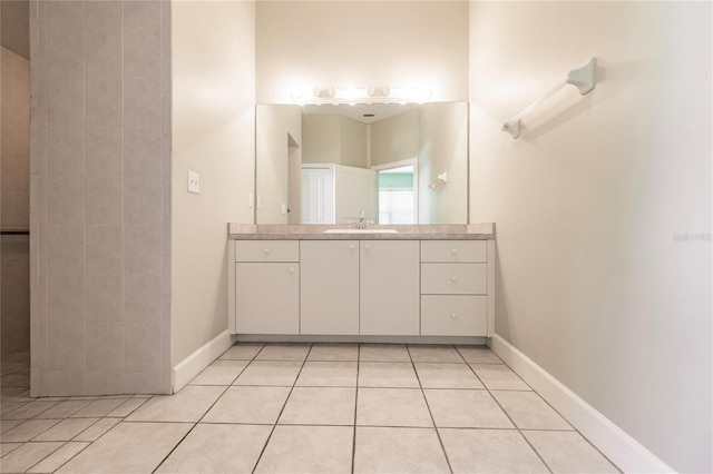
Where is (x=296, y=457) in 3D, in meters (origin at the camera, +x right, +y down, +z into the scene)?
(-0.19, 0.71, 1.08)

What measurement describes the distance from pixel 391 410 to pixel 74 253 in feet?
5.06

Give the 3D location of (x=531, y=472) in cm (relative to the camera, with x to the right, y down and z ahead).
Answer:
(54, 72, 102)

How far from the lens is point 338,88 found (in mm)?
2658

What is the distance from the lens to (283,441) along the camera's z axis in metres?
1.17

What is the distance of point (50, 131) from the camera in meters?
1.48

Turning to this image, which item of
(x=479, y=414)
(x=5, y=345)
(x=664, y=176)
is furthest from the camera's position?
(x=5, y=345)

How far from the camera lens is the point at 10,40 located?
6.98ft

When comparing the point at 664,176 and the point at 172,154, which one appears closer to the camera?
the point at 664,176

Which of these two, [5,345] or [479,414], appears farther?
[5,345]

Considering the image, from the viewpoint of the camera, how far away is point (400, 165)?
8.84ft

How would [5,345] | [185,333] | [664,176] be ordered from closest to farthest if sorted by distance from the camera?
[664,176]
[185,333]
[5,345]

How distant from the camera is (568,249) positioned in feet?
4.33

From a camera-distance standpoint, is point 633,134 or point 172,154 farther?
point 172,154

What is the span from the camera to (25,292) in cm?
224

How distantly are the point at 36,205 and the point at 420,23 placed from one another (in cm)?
272

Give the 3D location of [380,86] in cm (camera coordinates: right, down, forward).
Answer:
(19, -120, 266)

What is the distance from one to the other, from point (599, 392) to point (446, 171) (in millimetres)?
1807

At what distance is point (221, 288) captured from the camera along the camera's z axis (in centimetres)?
211

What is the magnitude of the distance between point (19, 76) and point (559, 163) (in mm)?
3335

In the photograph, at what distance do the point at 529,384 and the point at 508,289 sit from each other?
0.52m

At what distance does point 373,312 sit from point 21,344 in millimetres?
2295

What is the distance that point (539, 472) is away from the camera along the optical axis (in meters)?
1.02
